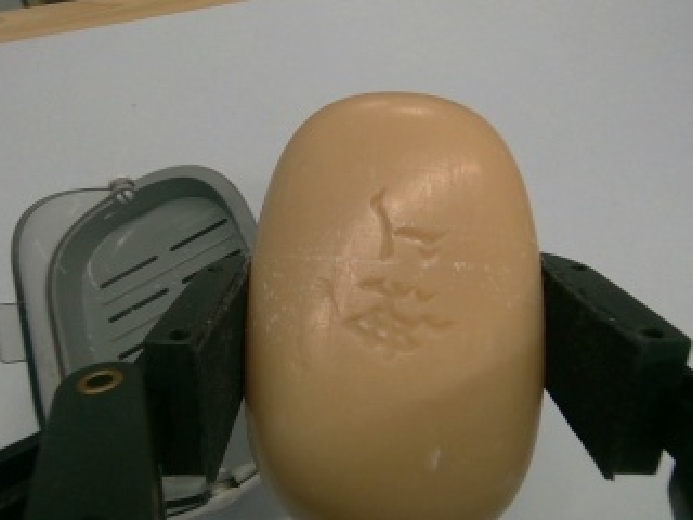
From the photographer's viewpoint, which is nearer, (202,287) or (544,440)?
(202,287)

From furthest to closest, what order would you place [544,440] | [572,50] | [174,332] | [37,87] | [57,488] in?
1. [572,50]
2. [37,87]
3. [544,440]
4. [174,332]
5. [57,488]

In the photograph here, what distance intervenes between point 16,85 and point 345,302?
30.9 centimetres

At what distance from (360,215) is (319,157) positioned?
16 mm

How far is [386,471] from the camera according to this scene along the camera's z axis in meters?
0.07

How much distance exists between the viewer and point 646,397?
0.222ft

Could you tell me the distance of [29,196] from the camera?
23.9 centimetres

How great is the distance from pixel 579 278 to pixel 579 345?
0.044 feet

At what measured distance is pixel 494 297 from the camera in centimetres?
8.0

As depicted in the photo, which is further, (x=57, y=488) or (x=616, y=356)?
(x=616, y=356)

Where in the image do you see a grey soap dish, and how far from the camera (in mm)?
(113, 265), 188 mm

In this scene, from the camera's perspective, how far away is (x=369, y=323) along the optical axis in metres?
0.08

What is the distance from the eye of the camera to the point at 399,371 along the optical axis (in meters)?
0.07

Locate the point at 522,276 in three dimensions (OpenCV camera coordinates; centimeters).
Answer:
(3.1, 0.3, 8.4)

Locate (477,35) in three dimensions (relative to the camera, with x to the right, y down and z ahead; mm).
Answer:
(98, -167, 350)

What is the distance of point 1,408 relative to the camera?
0.18 metres

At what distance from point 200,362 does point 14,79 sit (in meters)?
0.31

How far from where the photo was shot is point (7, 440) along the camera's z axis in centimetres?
17.6
